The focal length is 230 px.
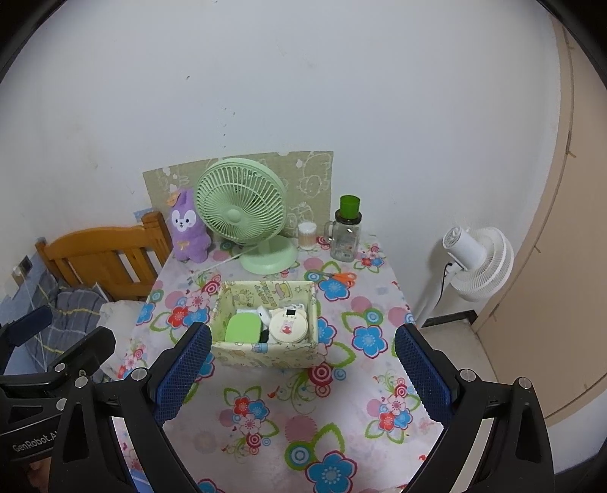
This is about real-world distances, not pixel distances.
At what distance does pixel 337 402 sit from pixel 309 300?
0.703 feet

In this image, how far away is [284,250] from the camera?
0.693 m

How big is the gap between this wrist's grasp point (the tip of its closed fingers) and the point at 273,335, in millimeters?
312

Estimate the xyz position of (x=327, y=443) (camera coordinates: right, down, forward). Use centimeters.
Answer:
(4.5, 32.0, 31.2)

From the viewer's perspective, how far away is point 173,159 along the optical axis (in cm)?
58.0

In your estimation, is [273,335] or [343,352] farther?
[343,352]

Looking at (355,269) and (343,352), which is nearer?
(343,352)

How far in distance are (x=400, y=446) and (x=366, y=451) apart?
0.064m

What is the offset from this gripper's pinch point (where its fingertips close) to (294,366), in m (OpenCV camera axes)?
(-0.015, 0.170, 0.289)

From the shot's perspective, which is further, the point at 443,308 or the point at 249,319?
the point at 443,308

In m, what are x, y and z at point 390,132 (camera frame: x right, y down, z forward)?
(0.260, -0.369, 0.572)

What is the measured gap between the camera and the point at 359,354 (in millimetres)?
451

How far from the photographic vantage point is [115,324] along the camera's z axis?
1.799 ft

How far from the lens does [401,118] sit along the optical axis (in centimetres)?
54.2

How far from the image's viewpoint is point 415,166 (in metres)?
0.641

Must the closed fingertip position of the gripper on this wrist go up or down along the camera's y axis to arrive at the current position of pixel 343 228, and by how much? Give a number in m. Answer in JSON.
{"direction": "up", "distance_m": 0.118}

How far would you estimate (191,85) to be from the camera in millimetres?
445

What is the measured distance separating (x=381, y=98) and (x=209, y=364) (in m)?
0.790

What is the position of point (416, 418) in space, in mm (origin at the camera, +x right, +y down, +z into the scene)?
(218, 301, 328)

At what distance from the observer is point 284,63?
0.439 metres

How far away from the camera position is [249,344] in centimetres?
37.0

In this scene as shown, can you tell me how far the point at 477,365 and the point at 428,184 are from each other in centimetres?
116.6

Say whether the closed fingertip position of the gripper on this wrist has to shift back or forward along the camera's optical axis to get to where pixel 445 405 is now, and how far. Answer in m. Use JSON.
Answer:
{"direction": "back", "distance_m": 0.071}

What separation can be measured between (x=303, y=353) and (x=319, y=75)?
64.5cm

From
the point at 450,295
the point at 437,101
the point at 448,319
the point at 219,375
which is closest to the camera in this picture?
the point at 219,375

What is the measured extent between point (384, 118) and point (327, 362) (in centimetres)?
64.5

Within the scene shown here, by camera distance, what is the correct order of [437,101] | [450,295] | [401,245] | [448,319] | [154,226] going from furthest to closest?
[448,319], [450,295], [401,245], [154,226], [437,101]
